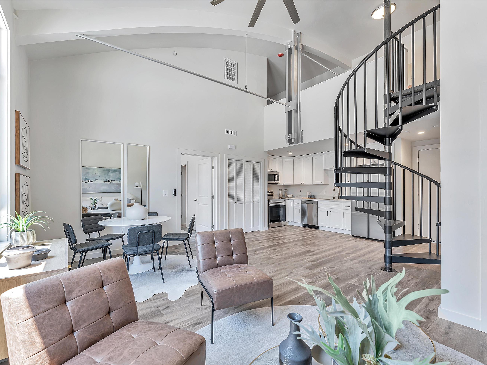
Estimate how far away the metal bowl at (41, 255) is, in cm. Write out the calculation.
Endpoints: (32, 261), (50, 250)
Real size ≈ 17.4 cm
Size in the image = √((50 - 32)² + (261 - 250)²) = 21 px
Focal length ≈ 240 px
Distance from the camera = focal length × real size / size in the image = 240 × 17.4 / 21 = 198.9 cm
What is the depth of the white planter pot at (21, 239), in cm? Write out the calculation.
Endpoints: (10, 239), (36, 237)
Real size ≈ 22.2 cm
Size in the image = √((36 - 10)² + (239 - 237)²) = 26 px
Distance from the camera = focal length × real size / size in the image = 240 × 22.2 / 26 = 204.9 cm
